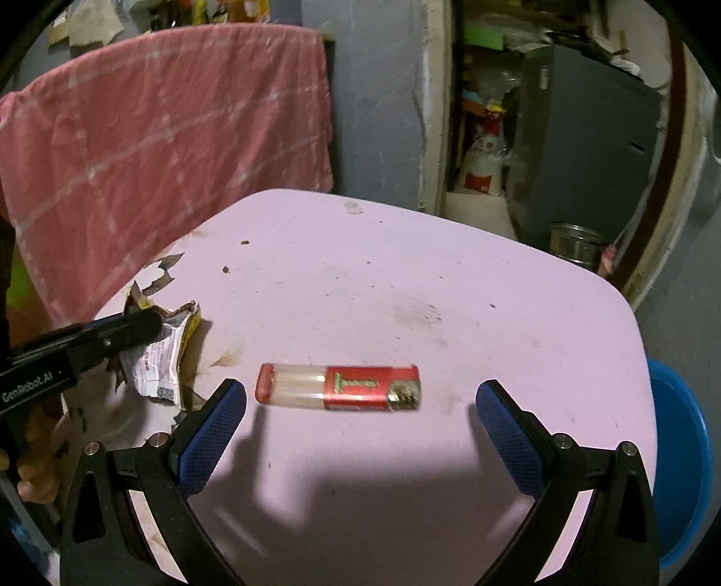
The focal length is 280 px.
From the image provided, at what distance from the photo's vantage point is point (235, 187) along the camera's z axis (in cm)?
34.6

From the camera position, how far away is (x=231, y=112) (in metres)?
0.288

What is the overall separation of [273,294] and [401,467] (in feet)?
0.453

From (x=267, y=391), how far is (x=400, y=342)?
7.8cm

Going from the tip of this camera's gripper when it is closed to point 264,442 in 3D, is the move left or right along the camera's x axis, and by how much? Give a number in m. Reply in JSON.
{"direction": "left", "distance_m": 0.046}

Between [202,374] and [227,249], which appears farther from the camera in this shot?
[227,249]

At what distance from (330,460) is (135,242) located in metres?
0.295

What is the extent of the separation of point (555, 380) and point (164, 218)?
0.394m

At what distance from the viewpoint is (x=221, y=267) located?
8.38 inches

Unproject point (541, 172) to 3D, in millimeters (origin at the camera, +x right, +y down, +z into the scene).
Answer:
(657, -454, 749)

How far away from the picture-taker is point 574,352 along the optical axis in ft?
0.454

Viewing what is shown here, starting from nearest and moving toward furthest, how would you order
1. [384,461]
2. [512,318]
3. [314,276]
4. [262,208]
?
[384,461] < [512,318] < [314,276] < [262,208]

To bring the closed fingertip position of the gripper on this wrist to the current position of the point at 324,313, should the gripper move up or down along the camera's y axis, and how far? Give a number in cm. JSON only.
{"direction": "up", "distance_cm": 2.8}

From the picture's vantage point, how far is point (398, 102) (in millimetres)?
506

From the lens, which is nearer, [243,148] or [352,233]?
[352,233]

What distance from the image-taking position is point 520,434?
69 millimetres

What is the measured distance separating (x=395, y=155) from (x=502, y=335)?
585mm

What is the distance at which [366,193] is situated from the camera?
708 millimetres

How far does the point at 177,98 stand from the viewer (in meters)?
0.205

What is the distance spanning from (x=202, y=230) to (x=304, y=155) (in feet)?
1.005

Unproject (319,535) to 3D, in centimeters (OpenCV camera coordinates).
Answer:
(-1.6, 9.8, 8.4)

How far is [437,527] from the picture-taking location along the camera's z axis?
8.4cm

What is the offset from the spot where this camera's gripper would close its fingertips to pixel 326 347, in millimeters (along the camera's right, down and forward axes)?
(-19, -10, 26)

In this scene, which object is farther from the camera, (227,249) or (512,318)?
(227,249)

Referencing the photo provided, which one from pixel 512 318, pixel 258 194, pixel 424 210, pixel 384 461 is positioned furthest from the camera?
pixel 424 210

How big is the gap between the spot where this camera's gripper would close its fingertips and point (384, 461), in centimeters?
4.2

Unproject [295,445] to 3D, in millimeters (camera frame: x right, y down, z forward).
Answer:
(-29, 68, 115)
